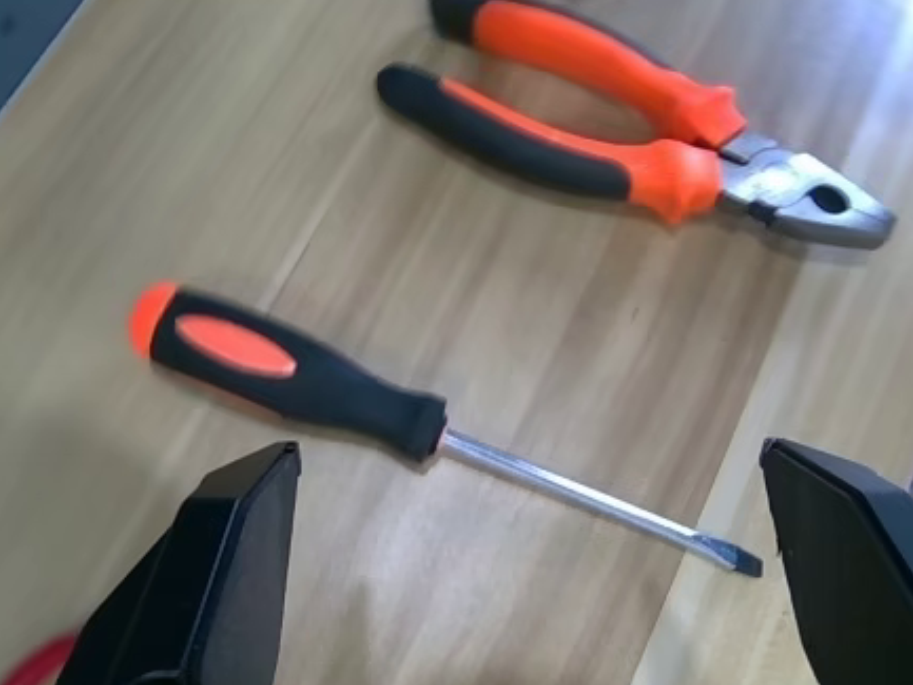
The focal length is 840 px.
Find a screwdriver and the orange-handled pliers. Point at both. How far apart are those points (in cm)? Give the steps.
Screwdriver: pixel (205, 338), depth ≈ 22.9 cm
Orange-handled pliers: pixel (707, 163), depth ≈ 25.3 cm
Offset in the image plane ≈ 15.4 cm
Depth offset = 25.3 − 22.9 = 2.4 cm
Distance = √(offset in the image plane² + depth offset²) = √(15.4² + 2.4²) = 15.6 cm
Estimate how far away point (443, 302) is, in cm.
25.5
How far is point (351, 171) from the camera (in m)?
0.265
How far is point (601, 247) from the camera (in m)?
0.259
